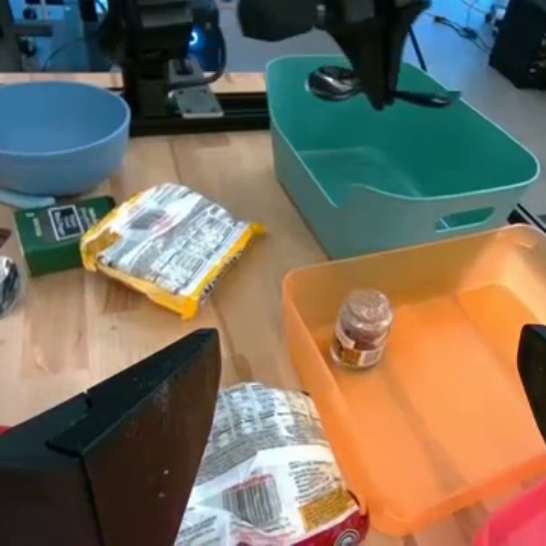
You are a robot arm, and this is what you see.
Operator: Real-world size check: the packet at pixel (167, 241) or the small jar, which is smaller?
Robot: The small jar
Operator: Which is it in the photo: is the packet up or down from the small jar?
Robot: Up
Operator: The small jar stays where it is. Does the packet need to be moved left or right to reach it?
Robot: Right
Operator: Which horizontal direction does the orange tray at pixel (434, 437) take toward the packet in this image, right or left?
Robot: Left
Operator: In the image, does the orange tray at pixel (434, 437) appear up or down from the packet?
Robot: Down
